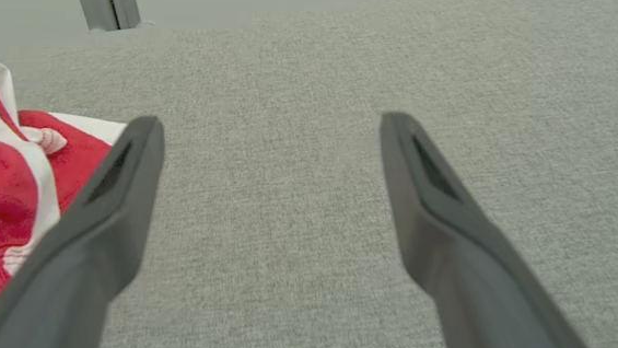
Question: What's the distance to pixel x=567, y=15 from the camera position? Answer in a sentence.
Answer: Relative to the camera, pixel x=567, y=15 sits at a depth of 15.7 in.

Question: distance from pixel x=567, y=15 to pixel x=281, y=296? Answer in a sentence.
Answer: A string stretched from pixel x=567, y=15 to pixel x=281, y=296 would measure 12.3 in.

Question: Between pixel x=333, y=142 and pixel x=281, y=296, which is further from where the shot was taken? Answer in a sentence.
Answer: Between pixel x=281, y=296 and pixel x=333, y=142, the greater distance from the camera belongs to pixel x=333, y=142.

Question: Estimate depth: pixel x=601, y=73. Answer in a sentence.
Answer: The distance from the camera to pixel x=601, y=73 is 13.1 in.

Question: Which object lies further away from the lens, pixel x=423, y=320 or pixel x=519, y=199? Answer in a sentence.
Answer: In terms of distance to the camera, between pixel x=423, y=320 and pixel x=519, y=199 the larger belongs to pixel x=519, y=199.

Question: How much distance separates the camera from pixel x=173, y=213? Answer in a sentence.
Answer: In this image, the depth of pixel x=173, y=213 is roughly 9.8 in.

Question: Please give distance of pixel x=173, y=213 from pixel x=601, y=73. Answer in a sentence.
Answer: Measured in 3D, the distance from pixel x=173, y=213 to pixel x=601, y=73 is 10.3 in.

